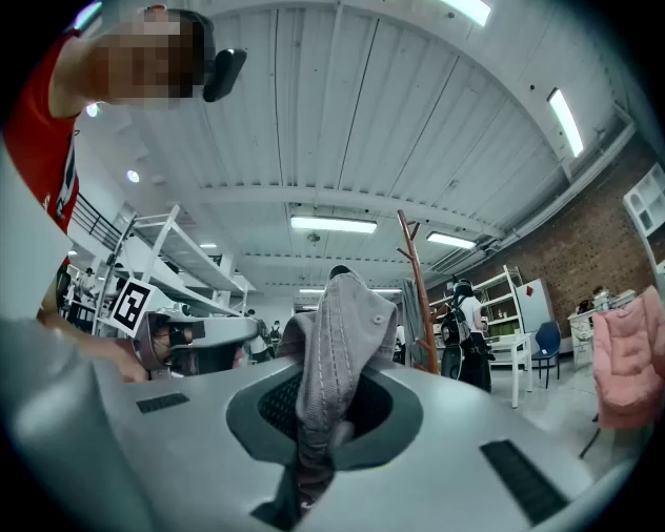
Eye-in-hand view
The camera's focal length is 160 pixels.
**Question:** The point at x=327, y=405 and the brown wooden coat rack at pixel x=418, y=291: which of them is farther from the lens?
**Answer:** the brown wooden coat rack at pixel x=418, y=291

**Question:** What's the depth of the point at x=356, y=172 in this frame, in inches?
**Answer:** 69.0 inches

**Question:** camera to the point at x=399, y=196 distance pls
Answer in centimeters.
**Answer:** 206.4 centimeters

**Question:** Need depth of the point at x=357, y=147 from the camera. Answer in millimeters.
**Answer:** 1467 millimeters

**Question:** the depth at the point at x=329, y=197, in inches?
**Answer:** 75.8 inches

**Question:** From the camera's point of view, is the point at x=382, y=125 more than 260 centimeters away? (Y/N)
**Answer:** N

